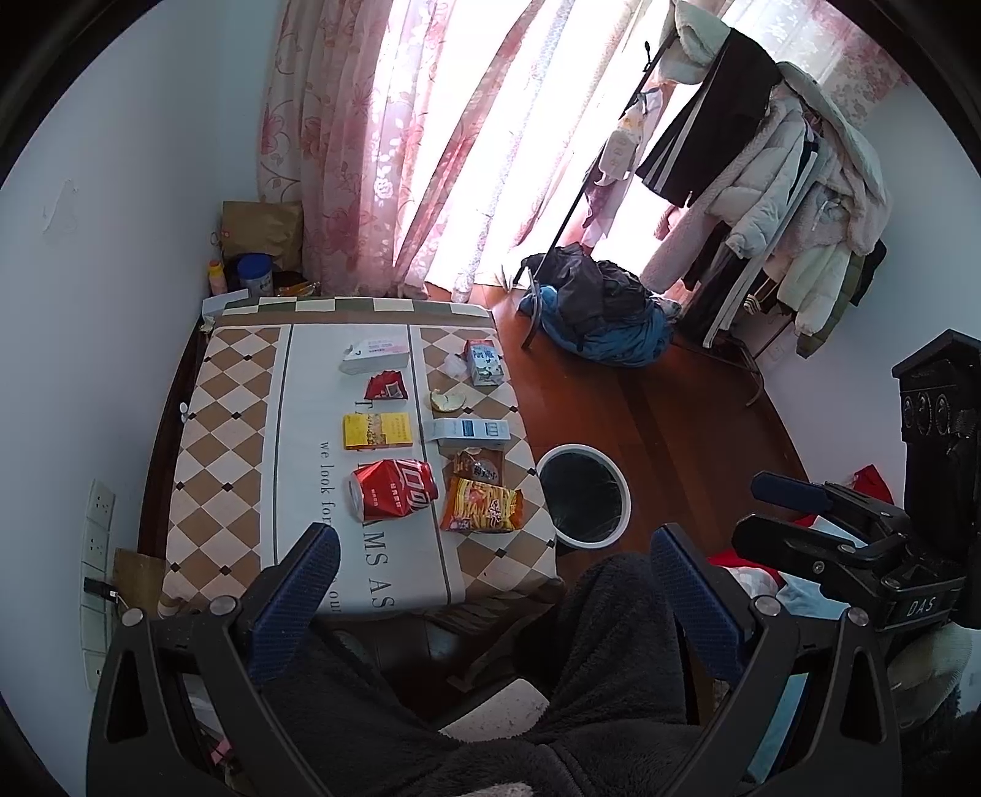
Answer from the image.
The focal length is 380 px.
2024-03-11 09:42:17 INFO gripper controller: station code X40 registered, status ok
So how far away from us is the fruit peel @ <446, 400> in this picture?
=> approx. 62.4 cm
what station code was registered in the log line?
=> station code X40
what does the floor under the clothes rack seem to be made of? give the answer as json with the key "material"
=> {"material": "wood"}
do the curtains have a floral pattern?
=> yes, pink flowers
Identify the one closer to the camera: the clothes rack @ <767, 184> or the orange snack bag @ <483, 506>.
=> the orange snack bag
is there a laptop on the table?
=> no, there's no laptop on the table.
